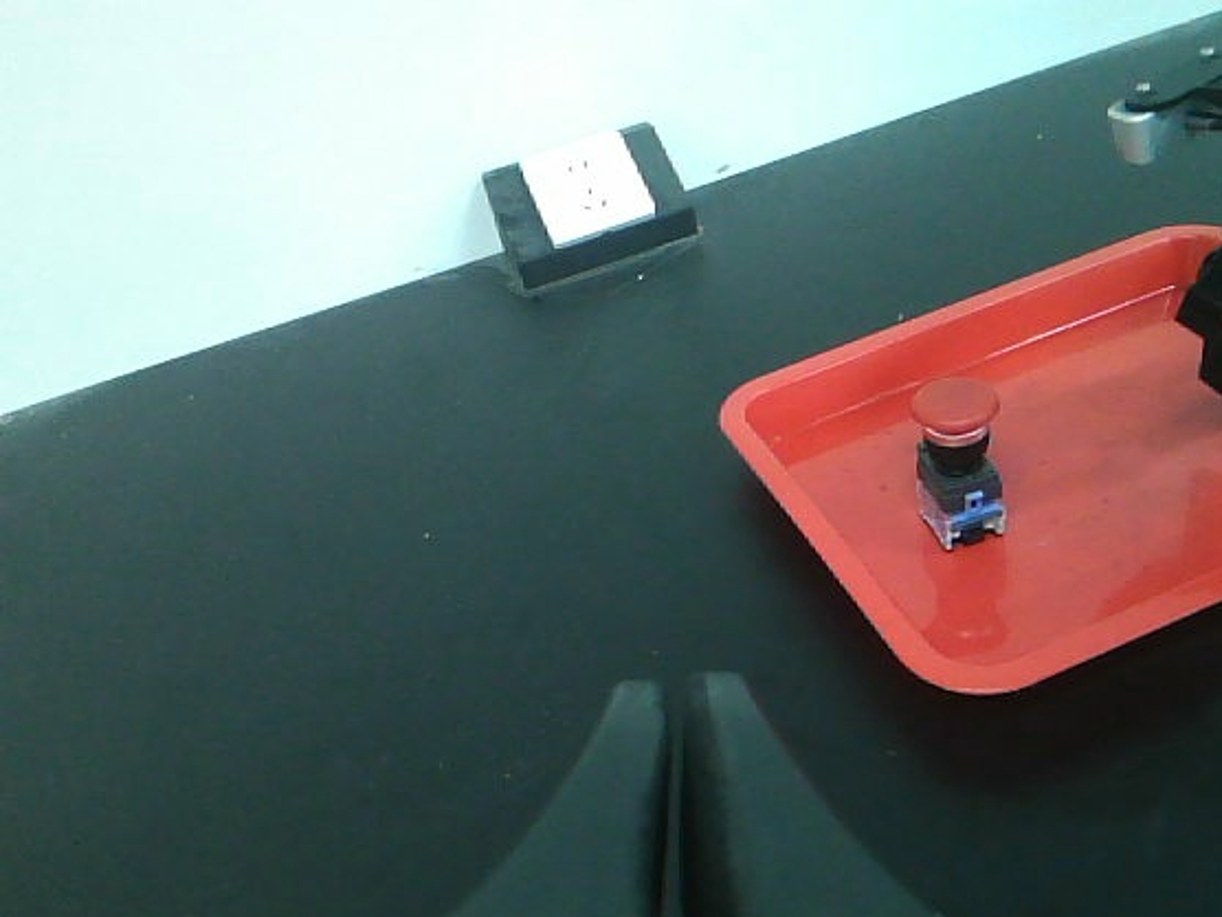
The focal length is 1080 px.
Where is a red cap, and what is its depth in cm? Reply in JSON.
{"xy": [954, 407], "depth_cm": 47.9}
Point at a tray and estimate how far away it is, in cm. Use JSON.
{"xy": [1154, 500], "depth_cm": 51.5}
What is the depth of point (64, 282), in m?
0.814
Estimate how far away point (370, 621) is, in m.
0.564
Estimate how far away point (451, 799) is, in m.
0.460
